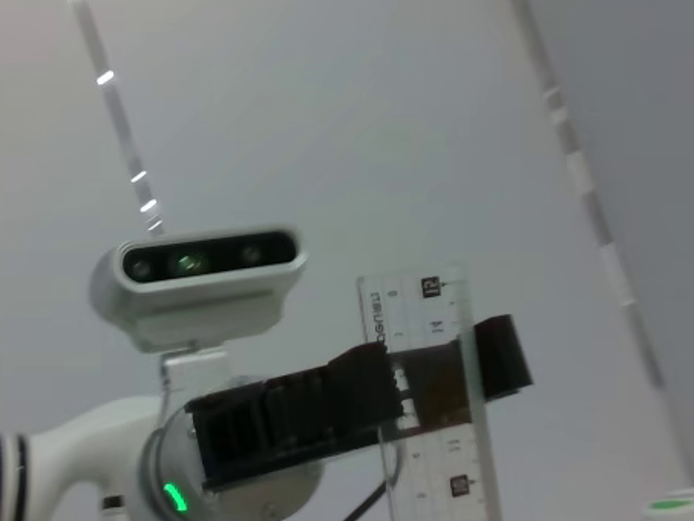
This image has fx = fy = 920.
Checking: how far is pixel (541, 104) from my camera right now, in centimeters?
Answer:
Approximately 91.0 centimeters.
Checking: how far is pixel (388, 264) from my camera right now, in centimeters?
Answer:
Approximately 86.1 centimeters.
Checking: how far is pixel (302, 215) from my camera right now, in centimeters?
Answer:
Approximately 84.9 centimeters.
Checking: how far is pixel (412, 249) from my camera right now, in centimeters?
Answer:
Approximately 86.7 centimeters.
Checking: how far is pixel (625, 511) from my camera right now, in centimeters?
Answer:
Approximately 87.7 centimeters.
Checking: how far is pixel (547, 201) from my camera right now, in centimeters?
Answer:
Approximately 89.9 centimeters.
